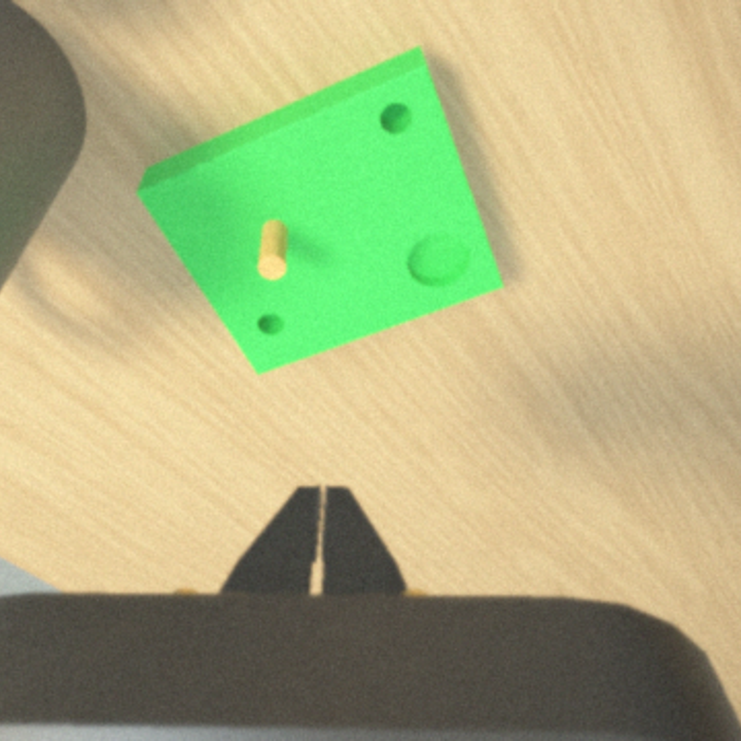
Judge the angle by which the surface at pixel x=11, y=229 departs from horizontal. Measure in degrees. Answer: 90°
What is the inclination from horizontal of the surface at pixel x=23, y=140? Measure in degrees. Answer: 90°
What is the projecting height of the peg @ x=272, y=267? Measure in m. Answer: 0.024 m
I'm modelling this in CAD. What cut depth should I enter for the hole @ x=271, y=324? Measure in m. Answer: 0.011 m
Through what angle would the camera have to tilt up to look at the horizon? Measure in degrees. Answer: 50°
